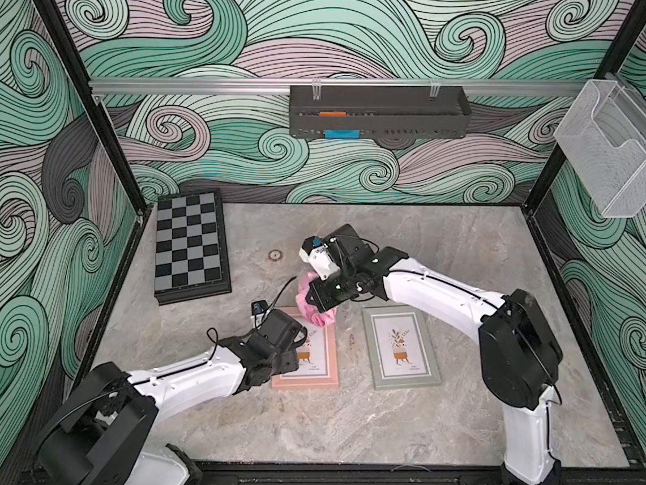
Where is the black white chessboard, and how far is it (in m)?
(191, 256), 1.067 m
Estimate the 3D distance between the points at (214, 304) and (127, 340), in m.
0.211
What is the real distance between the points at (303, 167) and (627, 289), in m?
0.836
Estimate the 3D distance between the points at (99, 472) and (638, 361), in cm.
100.8
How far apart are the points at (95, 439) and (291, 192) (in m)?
0.891
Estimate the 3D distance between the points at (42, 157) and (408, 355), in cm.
87.9
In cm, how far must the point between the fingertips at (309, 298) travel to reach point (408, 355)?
25.7
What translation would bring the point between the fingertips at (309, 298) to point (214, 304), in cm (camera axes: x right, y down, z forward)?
-23.6, 3.0, 11.2
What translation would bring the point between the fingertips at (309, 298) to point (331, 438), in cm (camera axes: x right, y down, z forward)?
4.6, 26.5, -8.4
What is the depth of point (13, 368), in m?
0.757
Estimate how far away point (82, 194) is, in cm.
98.6
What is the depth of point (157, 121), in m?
1.066
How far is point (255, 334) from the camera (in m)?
0.706
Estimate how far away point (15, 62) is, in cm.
76.9
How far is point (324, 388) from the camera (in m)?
0.884
